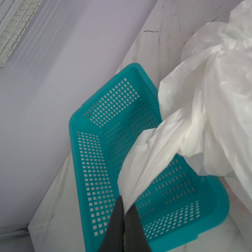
Give the depth of the surface at (186, 204) relative to the camera. Report lengths in mm.
Answer:
288
i need the depth for the white table at (62, 207)
Report lengths in mm.
Answer:
477
What distance separates the surface at (186, 204) from the blue-green basket at (100, 174)? Report lengths in mm.
Answer:
216
